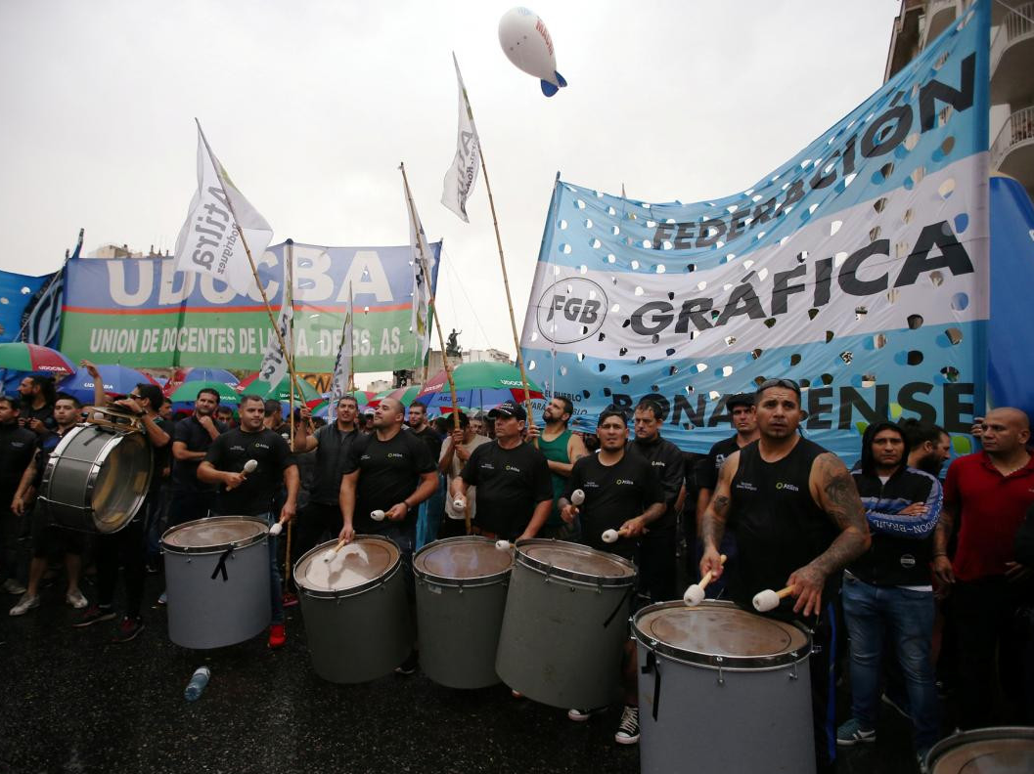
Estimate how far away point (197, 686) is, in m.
3.732
